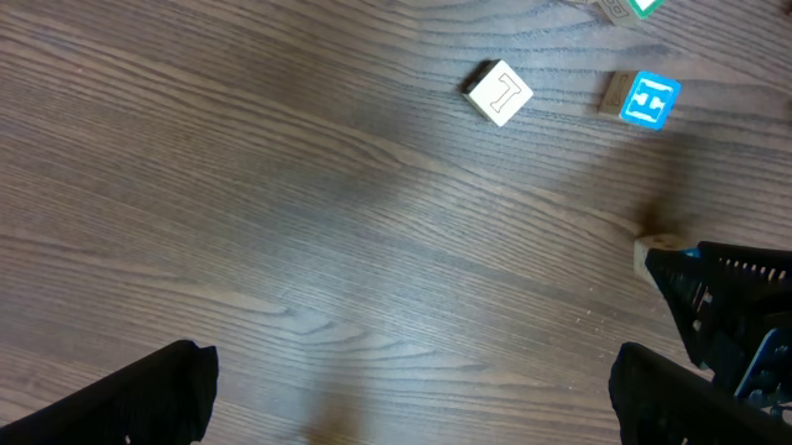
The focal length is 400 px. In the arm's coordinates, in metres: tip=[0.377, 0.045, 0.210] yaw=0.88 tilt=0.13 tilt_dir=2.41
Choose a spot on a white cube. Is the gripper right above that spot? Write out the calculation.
White cube: pixel (499, 93)
Spot straight below the gripper: (395, 175)
Error right in the picture ≈ 0.065 m
Error up in the picture ≈ 0.061 m
Picture right, in the arm's axes = (cos(yaw), sin(yaw)) = (cos(0.88), sin(0.88)) = (0.637, 0.771)
Picture up, in the arm's axes = (-sin(yaw), cos(yaw)) = (-0.771, 0.637)
Move = error right * picture right + error up * picture up = 0.065 * (0.637, 0.771) + 0.061 * (-0.771, 0.637) = (-0.006, 0.089) m
New position = tip + move = (0.377, 0.045) + (-0.006, 0.089) = (0.371, 0.134) m
Length of the move = sqrt((-0.006)^2 + 0.089^2) = 0.089 m
Lined up (within 0.02 m)? 0.089 >= 0.02, so no
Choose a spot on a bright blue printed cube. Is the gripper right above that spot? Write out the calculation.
Bright blue printed cube: pixel (641, 94)
Spot straight below the gripper: (395, 175)
Error right in the picture ≈ 0.155 m
Error up in the picture ≈ 0.061 m
Picture right, in the arm's axes = (cos(yaw), sin(yaw)) = (cos(0.88), sin(0.88)) = (0.637, 0.771)
Picture up, in the arm's axes = (-sin(yaw), cos(yaw)) = (-0.771, 0.637)
Move = error right * picture right + error up * picture up = 0.155 * (0.637, 0.771) + 0.061 * (-0.771, 0.637) = (0.052, 0.158) m
New position = tip + move = (0.377, 0.045) + (0.052, 0.158) = (0.429, 0.203) m
Length of the move = sqrt(0.052^2 + 0.158^2) = 0.166 m
Lined up (within 0.02 m)? 0.166 >= 0.02, so no
